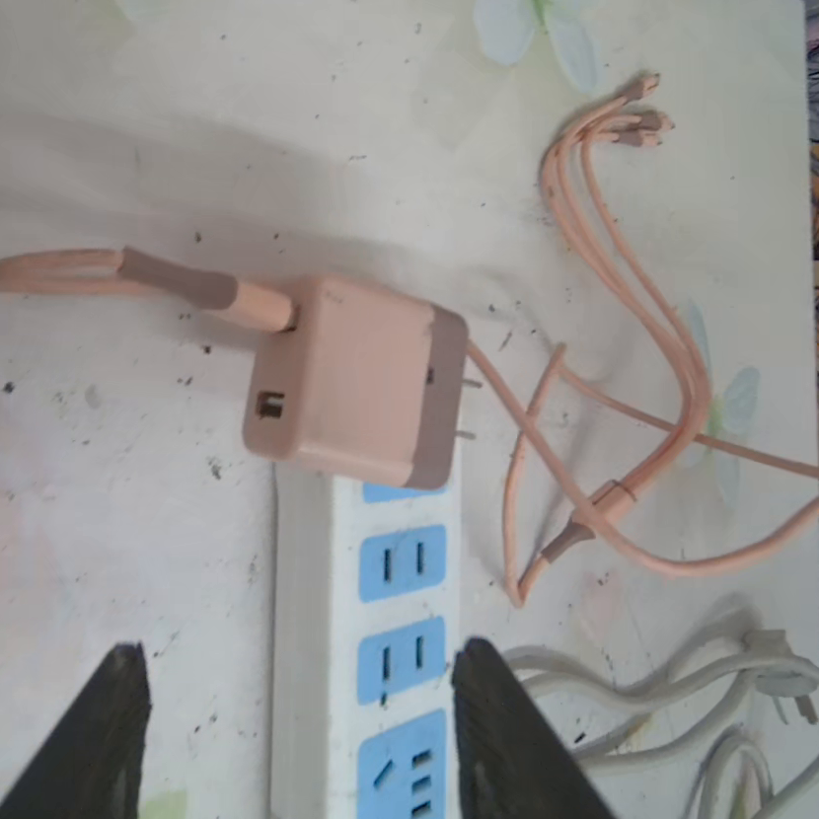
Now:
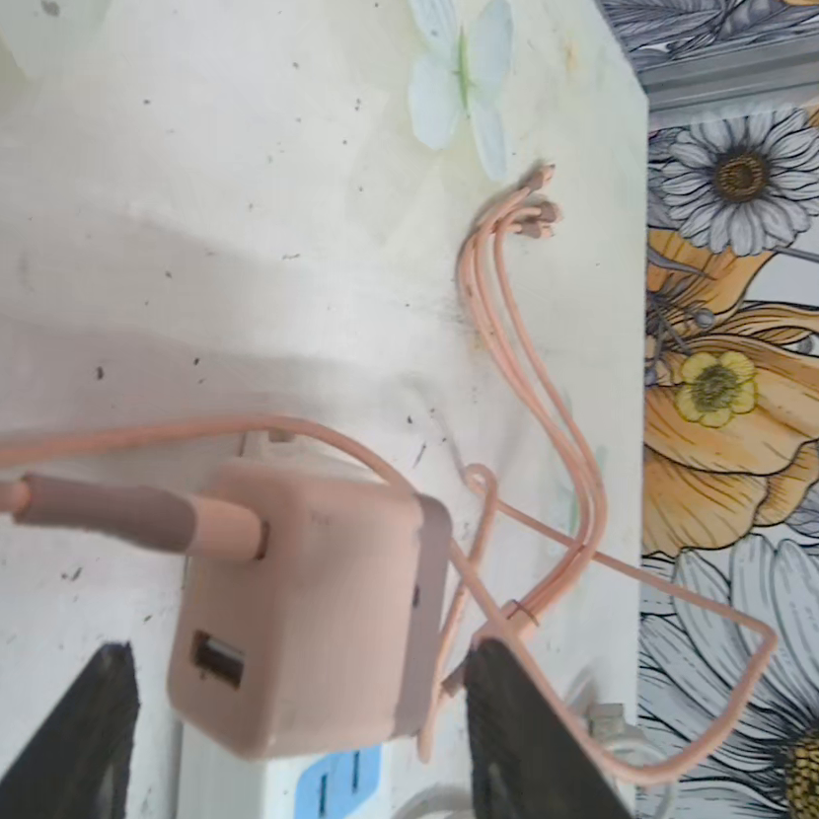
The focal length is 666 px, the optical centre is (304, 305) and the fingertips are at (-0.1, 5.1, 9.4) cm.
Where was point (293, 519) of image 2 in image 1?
[314, 297]
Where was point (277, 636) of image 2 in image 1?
[305, 377]
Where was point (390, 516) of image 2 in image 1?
[401, 308]
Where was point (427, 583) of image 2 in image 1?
[442, 369]
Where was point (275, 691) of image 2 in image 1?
[303, 411]
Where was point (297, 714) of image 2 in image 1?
[322, 432]
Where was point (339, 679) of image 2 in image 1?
[360, 419]
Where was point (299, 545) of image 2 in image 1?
[318, 314]
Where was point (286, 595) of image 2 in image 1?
[311, 349]
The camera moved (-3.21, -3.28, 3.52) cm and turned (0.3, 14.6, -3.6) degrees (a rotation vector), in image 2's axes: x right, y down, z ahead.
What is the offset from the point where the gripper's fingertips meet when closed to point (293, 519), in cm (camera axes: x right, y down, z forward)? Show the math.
Same point in image 1: (314, 297)
Lens distortion: small
Without the rotation = (314, 297) rotated by (-0.3, -14.6, 3.6) degrees = (142, 296)
Parallax in y = 296 − 519 = -223 px
Pixels from centre = 296 − 305 = -9 px
Depth = (focal length × move down − pixels from centre × move ahead) ÷ parallax = (666 × (-3.28) − (-9) × 3.52) ÷ (-223) = (-2184.48 − (-31.68)) ÷ (-223) = -2152.8 ÷ (-223) = 9.7 cm
Right of the camera ≈ -0.2 cm
Down from the camera ≈ 2.9 cm
Offset = (right, down, depth) − fingertips = (-0.2, 2.9, 9.7) − (-0.1, 5.1, 9.4) = (-0.1, -2.2, 0.3) cm
Would closing now pinch that exact spot? no
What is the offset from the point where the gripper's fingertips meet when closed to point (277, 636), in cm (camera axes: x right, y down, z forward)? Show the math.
Same point in image 1: (305, 377)
Lens distortion: small
Without the rotation = (305, 377) rotated by (-0.3, -14.6, 3.6) degrees = (127, 377)
Parallax in y = 377 − 636 = -259 px
Pixels from centre = 377 − 305 = 72 px
Depth = (focal length × move down − pixels from centre × move ahead) ÷ parallax = (666 × (-3.28) − 72 × 3.52) ÷ (-259) = (-2184.48 − 253.44) ÷ (-259) = -2437.92 ÷ (-259) = 9.4 cm
Right of the camera ≈ -0.4 cm
Down from the camera ≈ 4.4 cm
Offset = (right, down, depth) − fingertips = (-0.4, 4.4, 9.4) − (-0.1, 5.1, 9.4) = (-0.3, -0.7, 0.0) cm
Would closing now pinch that exact spot? yes
